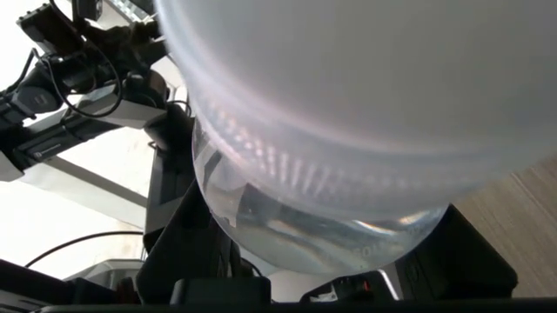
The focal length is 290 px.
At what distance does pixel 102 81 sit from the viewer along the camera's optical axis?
442 mm

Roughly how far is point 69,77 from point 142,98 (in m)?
0.102

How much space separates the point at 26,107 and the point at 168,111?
204 millimetres

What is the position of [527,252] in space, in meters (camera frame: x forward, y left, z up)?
(0.290, -0.254, -0.102)

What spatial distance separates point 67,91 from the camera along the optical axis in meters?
0.428

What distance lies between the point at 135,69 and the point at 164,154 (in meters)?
0.173

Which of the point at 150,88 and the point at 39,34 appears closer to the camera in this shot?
the point at 39,34

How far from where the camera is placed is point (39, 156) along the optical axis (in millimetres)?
477

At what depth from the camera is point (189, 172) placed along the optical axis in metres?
0.521

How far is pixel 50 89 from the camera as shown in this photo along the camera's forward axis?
42.1cm

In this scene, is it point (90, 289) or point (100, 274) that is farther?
point (100, 274)

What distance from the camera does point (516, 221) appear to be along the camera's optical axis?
308 mm

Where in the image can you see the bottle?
[330, 129]

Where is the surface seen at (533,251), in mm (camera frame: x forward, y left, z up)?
(288, -258, -100)

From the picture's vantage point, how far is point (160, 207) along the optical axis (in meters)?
0.490

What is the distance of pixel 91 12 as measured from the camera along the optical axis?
1.297 feet

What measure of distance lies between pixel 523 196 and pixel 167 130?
53.3cm

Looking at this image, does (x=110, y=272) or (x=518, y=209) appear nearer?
(x=518, y=209)
